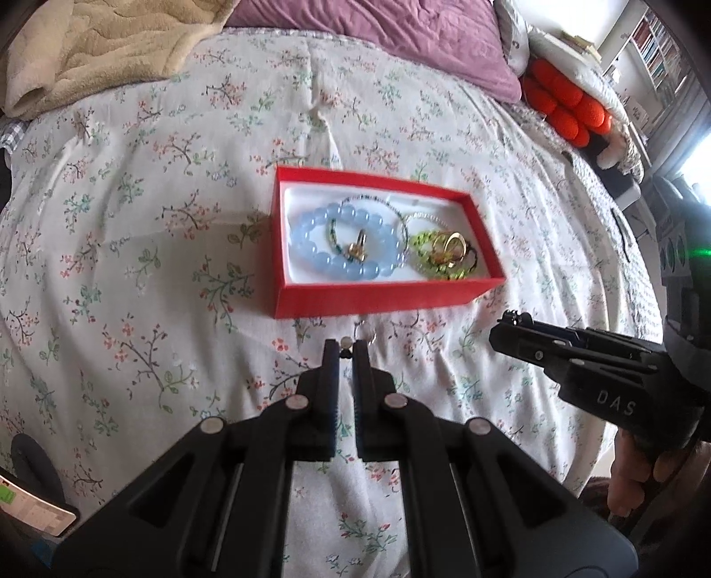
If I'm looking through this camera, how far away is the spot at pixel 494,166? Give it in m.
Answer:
Approximately 0.369 meters.
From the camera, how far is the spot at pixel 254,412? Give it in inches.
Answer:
Approximately 6.2 inches.
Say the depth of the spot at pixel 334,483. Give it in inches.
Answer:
Approximately 5.8 inches.
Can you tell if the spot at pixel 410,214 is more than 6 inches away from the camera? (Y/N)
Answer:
Y.
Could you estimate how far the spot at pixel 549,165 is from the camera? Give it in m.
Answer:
Approximately 0.432 meters.
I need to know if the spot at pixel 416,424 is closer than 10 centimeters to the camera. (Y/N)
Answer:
Y.
